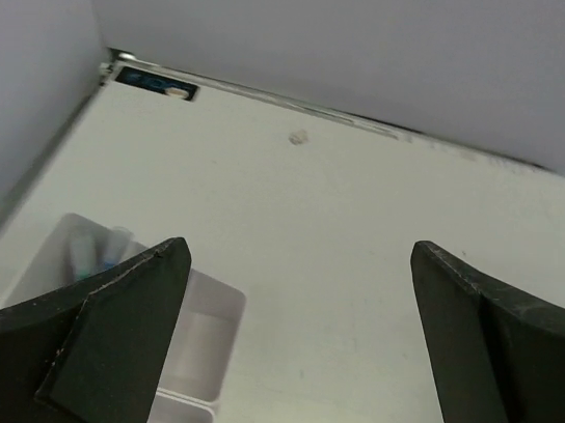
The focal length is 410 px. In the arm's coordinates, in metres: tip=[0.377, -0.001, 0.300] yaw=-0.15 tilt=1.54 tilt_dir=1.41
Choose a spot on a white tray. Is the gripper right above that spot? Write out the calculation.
White tray: at (186, 403)
Where the gripper would land: (229, 404)
Error right in the picture ≈ -0.036 m
Error up in the picture ≈ -0.017 m
Picture right, in the arm's axes = (cos(yaw), sin(yaw)) = (cos(-0.15), sin(-0.15)) = (0.989, -0.149)
Picture up, in the arm's axes = (-sin(yaw), cos(yaw)) = (0.149, 0.989)
Move = error right * picture right + error up * picture up = -0.036 * (0.989, -0.149) + (-0.017) * (0.149, 0.989) = (-0.038, -0.011) m
Goal = tip + move = (0.377, -0.001) + (-0.038, -0.011) = (0.339, -0.012) m
Length of the move = sqrt((-0.038)^2 + (-0.011)^2) = 0.040 m
Lined up (within 0.02 m)? 0.040 >= 0.02, so no
